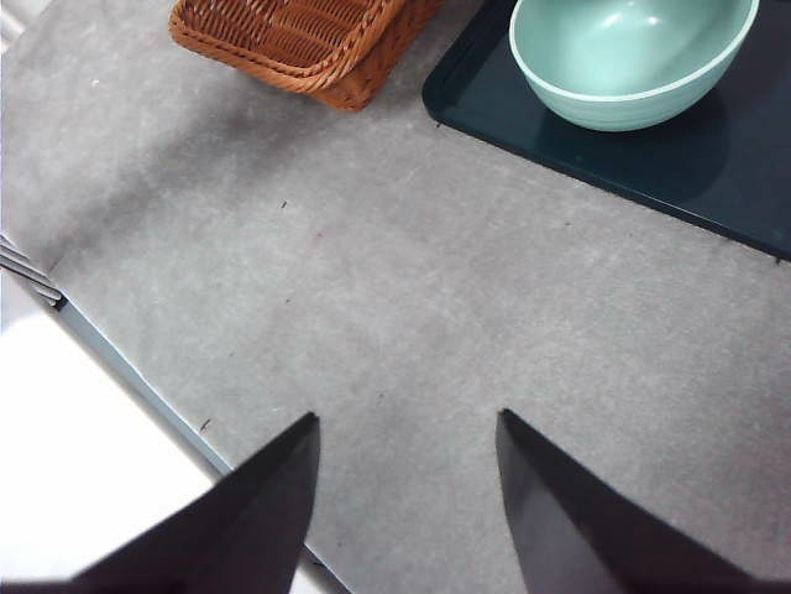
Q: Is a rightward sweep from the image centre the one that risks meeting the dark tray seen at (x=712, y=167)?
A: Yes
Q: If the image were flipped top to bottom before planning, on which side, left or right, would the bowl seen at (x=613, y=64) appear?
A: Right
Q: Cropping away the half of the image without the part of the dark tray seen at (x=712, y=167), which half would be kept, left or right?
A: Right
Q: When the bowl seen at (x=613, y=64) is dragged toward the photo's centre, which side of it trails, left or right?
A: Right
